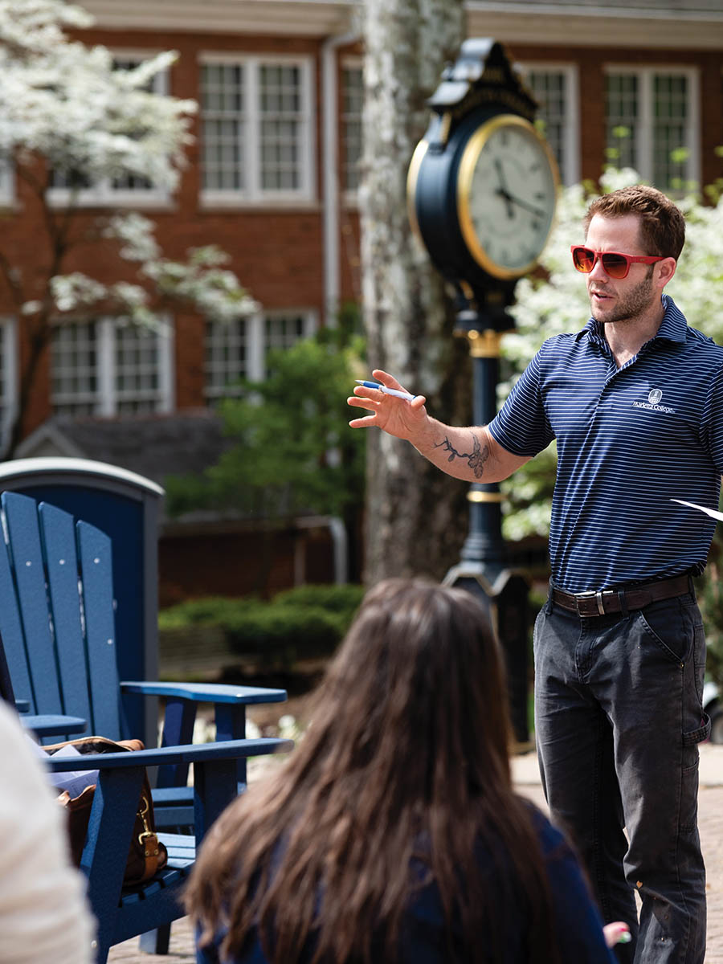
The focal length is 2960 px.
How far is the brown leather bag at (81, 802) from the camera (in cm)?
692.6
